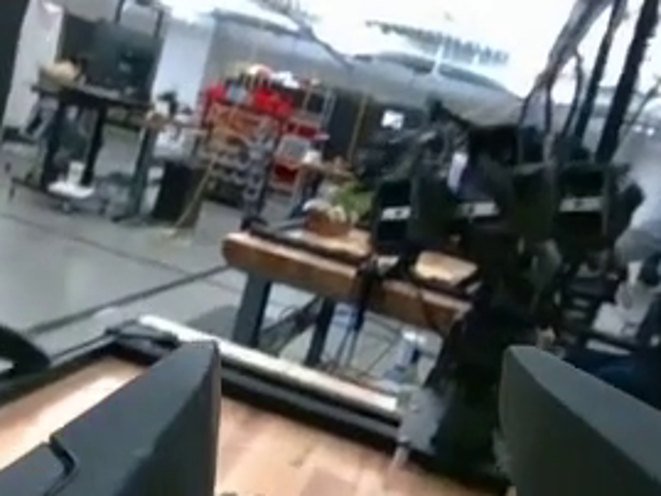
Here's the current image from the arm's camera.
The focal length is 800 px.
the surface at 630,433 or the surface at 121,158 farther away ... The surface at 121,158
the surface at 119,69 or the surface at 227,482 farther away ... The surface at 119,69
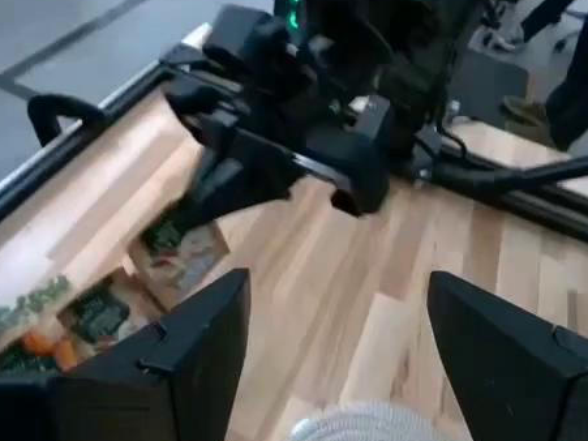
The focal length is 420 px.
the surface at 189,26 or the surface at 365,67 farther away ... The surface at 189,26
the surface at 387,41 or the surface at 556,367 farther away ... The surface at 387,41
